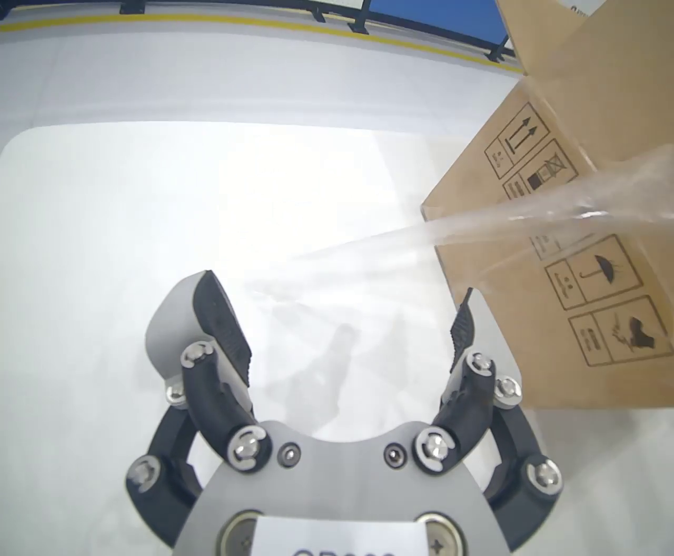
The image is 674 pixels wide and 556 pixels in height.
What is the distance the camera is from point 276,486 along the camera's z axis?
0.175 ft

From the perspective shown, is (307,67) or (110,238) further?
(307,67)

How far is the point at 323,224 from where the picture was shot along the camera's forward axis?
0.275 metres

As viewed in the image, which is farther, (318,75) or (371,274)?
(318,75)

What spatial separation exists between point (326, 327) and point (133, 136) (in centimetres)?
29.0

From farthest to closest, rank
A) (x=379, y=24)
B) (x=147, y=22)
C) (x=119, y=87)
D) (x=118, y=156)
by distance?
(x=379, y=24) > (x=147, y=22) > (x=119, y=87) > (x=118, y=156)

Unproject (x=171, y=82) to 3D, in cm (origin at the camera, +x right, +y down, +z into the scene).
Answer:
(-81.5, -92.3, 111.6)

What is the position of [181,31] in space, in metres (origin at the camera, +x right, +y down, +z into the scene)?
(-0.909, -1.376, 1.282)

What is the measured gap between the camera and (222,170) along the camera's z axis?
0.881ft

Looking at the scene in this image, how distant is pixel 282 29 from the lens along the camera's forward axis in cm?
152.3

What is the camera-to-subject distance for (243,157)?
0.924 ft

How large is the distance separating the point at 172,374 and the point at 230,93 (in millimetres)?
1537

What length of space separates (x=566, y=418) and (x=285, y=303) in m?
0.325

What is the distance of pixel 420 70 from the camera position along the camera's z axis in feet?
5.875

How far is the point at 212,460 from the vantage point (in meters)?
0.166

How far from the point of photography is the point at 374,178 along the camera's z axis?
0.321 m

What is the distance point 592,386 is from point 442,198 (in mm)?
208

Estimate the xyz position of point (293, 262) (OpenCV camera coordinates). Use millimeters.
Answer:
(-49, -15, 249)

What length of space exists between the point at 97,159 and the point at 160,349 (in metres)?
0.287

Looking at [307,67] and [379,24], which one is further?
[379,24]

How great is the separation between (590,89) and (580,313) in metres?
0.143

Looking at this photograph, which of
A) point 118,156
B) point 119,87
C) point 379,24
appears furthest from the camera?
point 379,24

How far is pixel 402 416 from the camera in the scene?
218 millimetres
